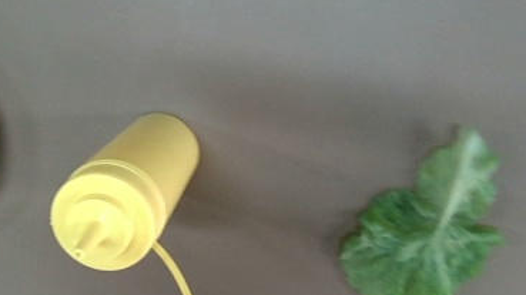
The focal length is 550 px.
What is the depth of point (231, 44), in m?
0.43
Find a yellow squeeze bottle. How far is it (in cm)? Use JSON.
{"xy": [113, 207], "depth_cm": 30.6}
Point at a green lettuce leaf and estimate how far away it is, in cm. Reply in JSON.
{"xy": [416, 245], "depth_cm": 45.4}
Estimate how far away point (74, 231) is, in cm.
31.3
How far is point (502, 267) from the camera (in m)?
0.47
